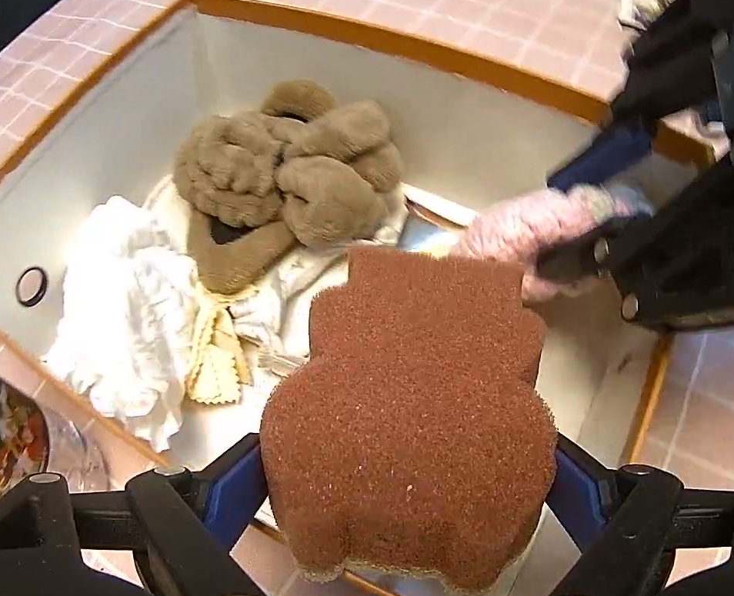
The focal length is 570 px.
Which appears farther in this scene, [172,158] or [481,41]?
[481,41]

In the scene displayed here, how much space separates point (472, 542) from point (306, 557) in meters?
0.039

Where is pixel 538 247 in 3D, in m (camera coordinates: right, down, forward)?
(0.064, -0.019, 0.207)

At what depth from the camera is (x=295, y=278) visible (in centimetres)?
30.1

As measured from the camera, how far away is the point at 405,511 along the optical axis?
11.9 cm

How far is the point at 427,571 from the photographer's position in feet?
0.403

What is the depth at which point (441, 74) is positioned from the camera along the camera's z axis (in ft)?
0.859

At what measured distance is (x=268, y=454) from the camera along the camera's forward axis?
0.127 m

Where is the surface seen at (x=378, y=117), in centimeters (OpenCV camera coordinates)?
(0.5, -9.4, 28.9)

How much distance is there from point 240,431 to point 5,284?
14.9cm

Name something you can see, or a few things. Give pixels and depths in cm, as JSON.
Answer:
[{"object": "brown bear-shaped sponge", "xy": [408, 417], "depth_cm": 13.1}, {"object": "orange-rimmed box", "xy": [400, 37], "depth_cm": 25.5}]

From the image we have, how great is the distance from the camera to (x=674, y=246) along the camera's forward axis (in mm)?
144

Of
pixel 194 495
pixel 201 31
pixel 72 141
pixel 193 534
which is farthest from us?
pixel 201 31

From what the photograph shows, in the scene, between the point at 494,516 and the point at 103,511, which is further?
the point at 494,516

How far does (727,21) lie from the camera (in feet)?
0.433

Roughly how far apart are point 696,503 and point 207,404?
0.240 metres

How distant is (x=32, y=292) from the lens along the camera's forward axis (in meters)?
0.284

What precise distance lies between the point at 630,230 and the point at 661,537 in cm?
11.1
